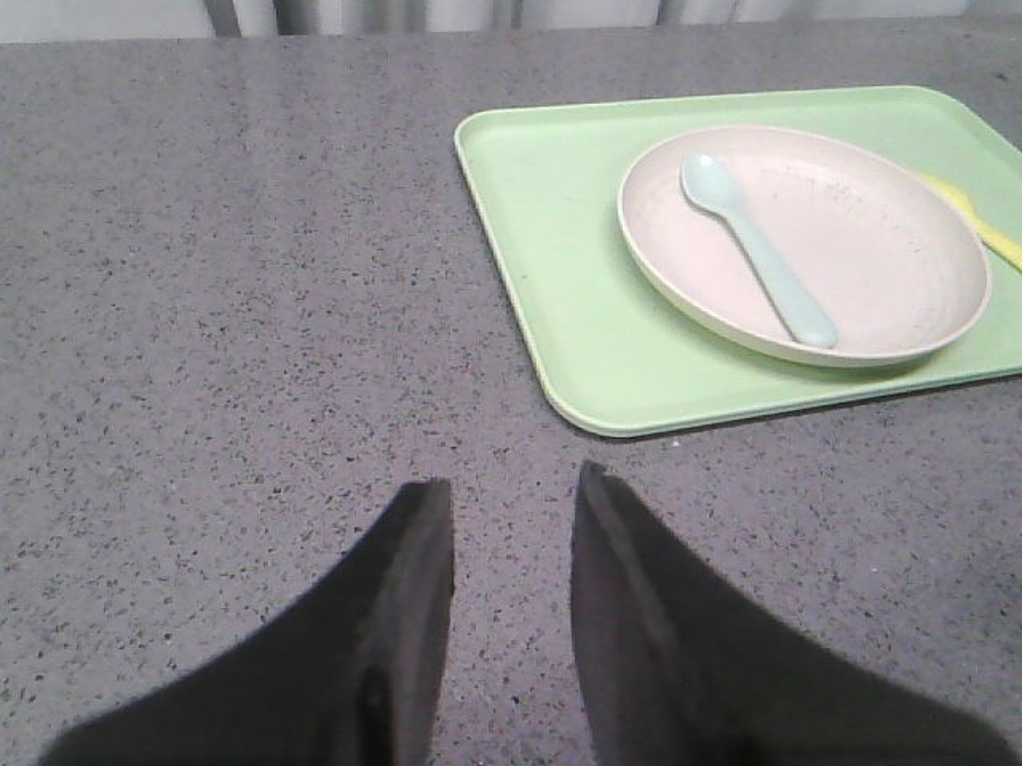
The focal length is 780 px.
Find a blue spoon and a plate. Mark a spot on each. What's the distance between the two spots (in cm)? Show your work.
Blue spoon: at (708, 184), depth: about 46.9 cm
Plate: at (891, 262), depth: about 44.4 cm
Difference across the image: about 10.9 cm
Depth difference = 46.9 - 44.4 = 2.5 cm
Distance = sqrt(difference across the image^2 + depth difference^2) = sqrt(10.9^2 + 2.5^2) = 11.2 cm
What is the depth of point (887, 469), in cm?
35.4
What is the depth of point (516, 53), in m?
0.60
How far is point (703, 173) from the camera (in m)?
0.47
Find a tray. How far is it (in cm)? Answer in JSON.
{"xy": [623, 363], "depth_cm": 38.3}
